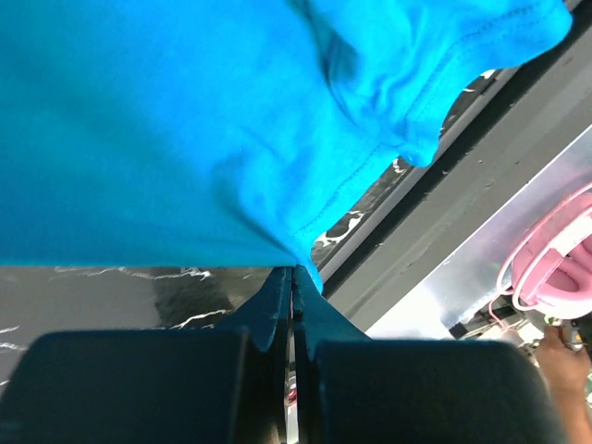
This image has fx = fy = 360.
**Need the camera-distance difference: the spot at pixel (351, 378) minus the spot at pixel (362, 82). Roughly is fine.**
Roughly -9 centimetres.

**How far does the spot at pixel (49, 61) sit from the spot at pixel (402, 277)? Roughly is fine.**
Roughly 29 centimetres.

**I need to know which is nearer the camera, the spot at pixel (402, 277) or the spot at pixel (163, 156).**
The spot at pixel (163, 156).

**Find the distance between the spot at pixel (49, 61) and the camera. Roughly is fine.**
Roughly 8 centimetres.

